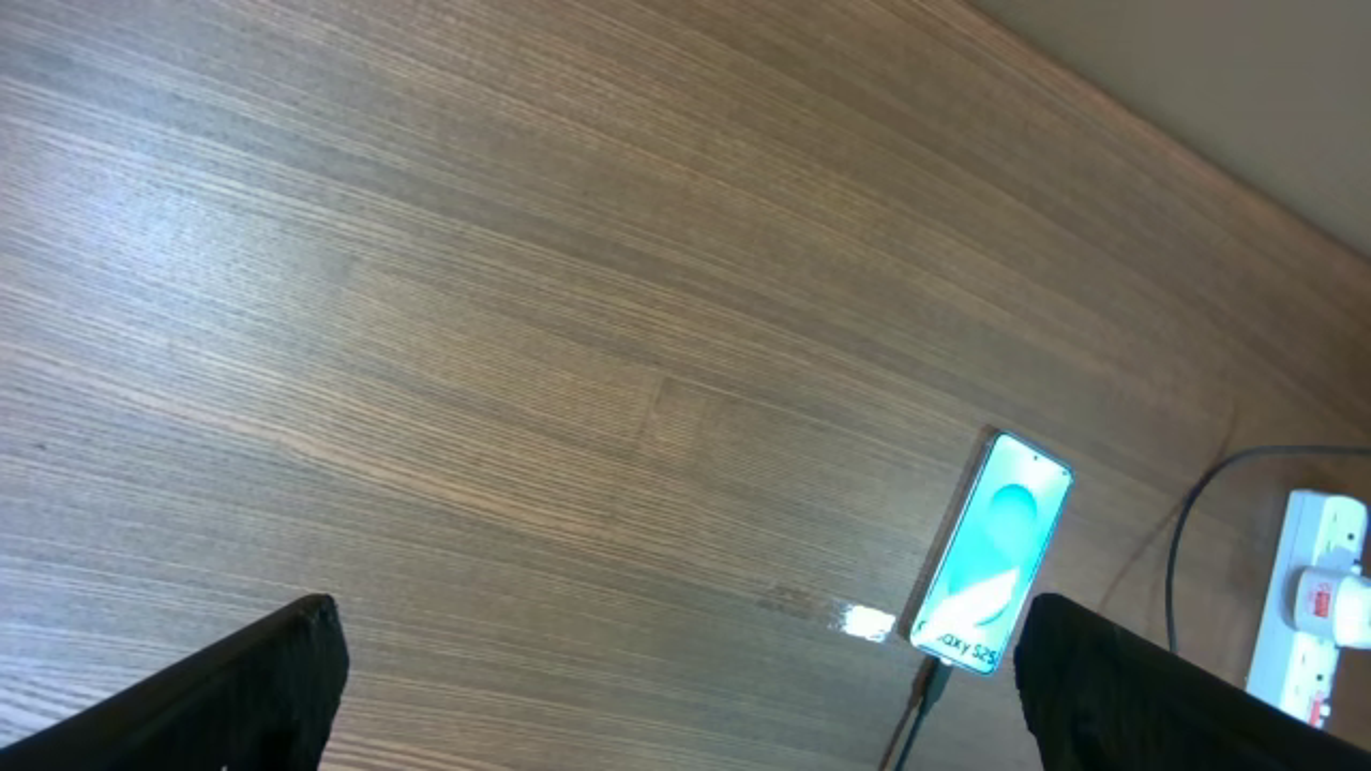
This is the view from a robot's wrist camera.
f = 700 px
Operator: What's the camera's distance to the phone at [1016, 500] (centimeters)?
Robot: approximately 44.4 centimeters
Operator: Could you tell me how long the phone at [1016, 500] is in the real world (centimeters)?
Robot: approximately 14.6 centimeters
